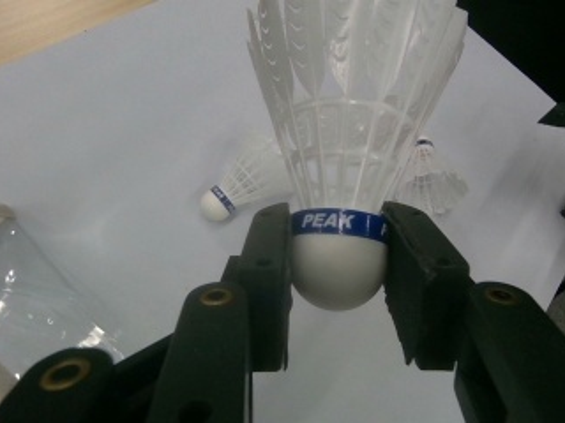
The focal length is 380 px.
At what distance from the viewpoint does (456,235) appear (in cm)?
37.2

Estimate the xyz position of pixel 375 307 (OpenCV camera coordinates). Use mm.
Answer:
(80, 83, 327)

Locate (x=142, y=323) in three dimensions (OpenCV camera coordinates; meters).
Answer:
(-0.102, 0.082, 0.283)

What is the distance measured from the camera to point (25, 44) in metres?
0.363

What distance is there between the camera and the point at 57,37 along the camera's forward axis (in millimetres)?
373

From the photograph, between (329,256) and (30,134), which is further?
(30,134)

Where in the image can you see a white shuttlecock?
(341, 159)

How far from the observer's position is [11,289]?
0.893ft

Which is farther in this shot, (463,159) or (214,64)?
(463,159)

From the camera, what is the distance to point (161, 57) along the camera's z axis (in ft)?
1.209

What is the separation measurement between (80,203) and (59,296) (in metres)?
0.072

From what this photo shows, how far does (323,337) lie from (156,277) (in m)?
0.140

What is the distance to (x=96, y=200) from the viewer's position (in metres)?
0.308

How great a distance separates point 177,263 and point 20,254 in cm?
10.8

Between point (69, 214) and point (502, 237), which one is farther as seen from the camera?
point (502, 237)

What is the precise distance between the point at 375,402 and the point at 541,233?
0.857 feet

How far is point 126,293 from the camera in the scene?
11.33 inches

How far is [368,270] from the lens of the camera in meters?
0.088
